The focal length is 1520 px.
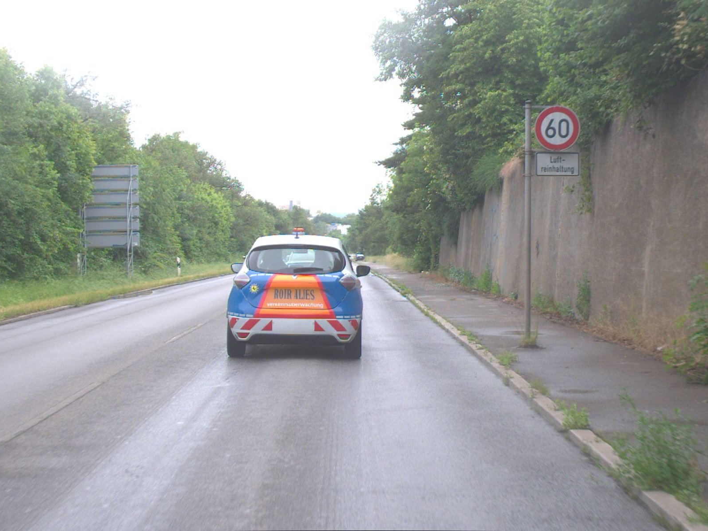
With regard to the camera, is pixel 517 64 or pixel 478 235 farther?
pixel 478 235

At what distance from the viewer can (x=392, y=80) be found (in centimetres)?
4918

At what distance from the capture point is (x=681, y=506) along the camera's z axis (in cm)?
842

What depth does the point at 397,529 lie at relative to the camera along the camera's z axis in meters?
7.96

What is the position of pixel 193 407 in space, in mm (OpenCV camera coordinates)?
(-1430, 1256, 13482)

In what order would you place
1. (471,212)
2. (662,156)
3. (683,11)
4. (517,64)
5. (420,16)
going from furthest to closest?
(471,212)
(420,16)
(517,64)
(662,156)
(683,11)

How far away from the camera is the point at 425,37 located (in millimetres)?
46371

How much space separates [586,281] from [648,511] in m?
17.8

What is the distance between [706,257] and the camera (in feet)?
56.9

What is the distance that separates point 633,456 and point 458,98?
37465 millimetres

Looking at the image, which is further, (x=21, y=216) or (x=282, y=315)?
(x=21, y=216)

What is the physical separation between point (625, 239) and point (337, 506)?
582 inches

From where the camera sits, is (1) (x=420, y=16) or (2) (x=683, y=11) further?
(1) (x=420, y=16)

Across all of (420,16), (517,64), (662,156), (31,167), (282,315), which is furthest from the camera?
(31,167)

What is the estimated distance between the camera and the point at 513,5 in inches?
1643

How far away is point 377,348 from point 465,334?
139 inches

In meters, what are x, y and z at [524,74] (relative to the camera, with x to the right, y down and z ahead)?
(4.64, -5.18, 41.28)

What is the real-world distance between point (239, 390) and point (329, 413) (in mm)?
1930

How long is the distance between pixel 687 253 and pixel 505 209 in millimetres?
23691

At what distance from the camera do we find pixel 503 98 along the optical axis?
40.8 m

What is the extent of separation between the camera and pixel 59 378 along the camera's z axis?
642 inches

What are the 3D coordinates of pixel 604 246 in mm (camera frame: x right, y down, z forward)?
(4093, -313, 24756)

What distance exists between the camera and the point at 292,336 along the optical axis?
18.0m
